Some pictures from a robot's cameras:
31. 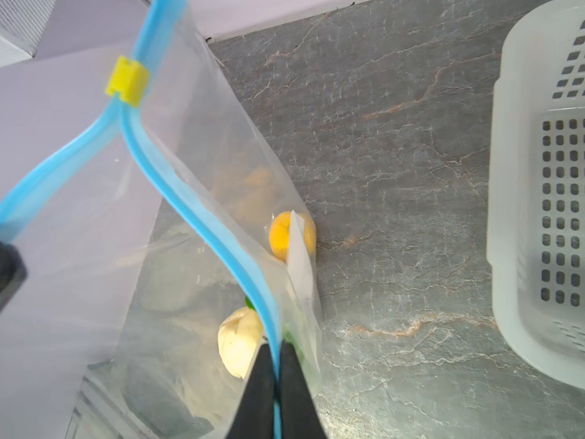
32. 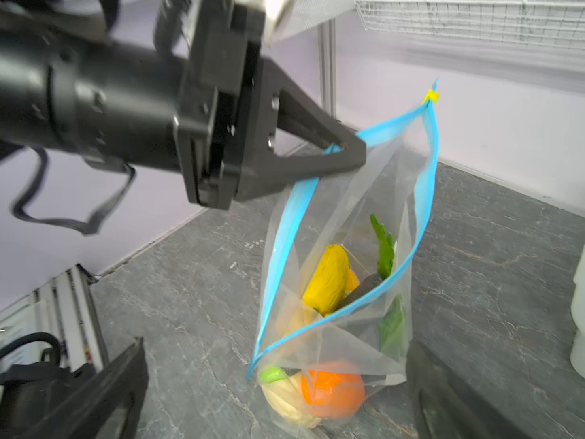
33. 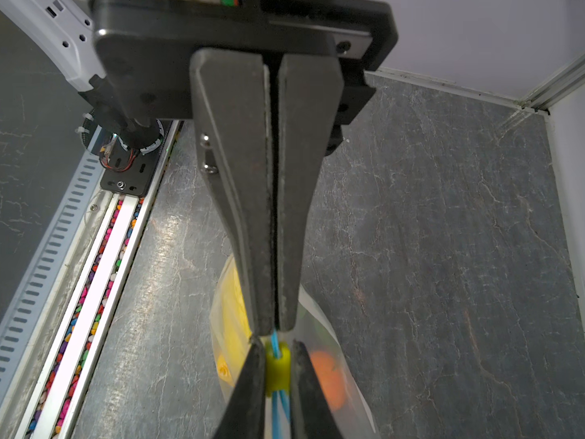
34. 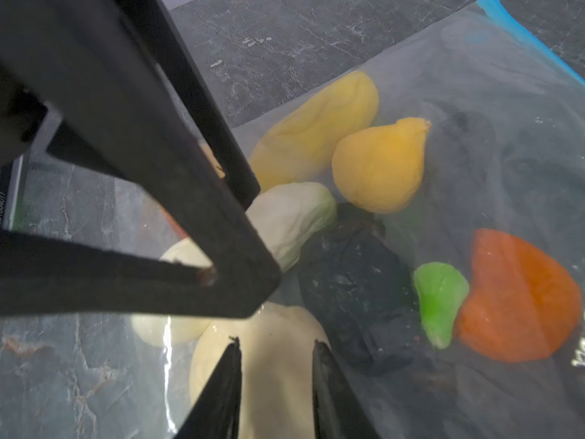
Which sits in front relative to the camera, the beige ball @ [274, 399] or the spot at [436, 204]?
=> The beige ball @ [274, 399]
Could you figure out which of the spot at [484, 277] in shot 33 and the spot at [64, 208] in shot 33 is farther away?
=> The spot at [484, 277] in shot 33
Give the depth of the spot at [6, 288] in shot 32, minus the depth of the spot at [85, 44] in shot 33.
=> 198 millimeters
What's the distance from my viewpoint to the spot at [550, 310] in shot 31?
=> 270 millimeters
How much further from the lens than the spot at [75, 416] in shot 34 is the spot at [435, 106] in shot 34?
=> 69 millimeters
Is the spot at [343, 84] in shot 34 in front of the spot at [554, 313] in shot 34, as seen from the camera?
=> No
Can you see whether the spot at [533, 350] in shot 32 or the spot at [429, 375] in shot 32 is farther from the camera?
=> The spot at [533, 350] in shot 32
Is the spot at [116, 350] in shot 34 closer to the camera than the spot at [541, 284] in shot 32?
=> Yes
